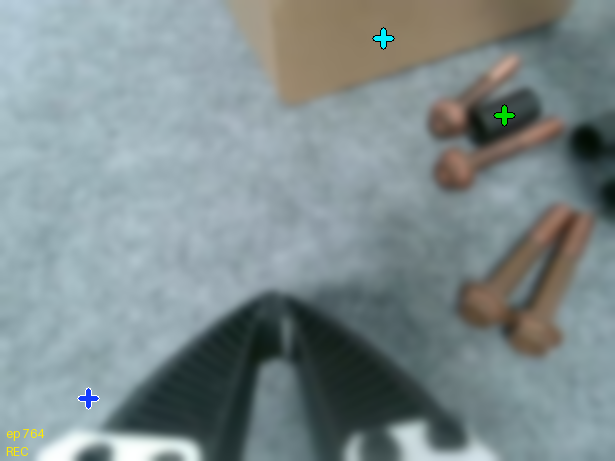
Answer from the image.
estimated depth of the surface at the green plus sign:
21.3 cm.
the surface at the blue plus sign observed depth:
16.9 cm.
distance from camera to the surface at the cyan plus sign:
22.0 cm.
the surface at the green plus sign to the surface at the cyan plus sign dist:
7.1 cm.
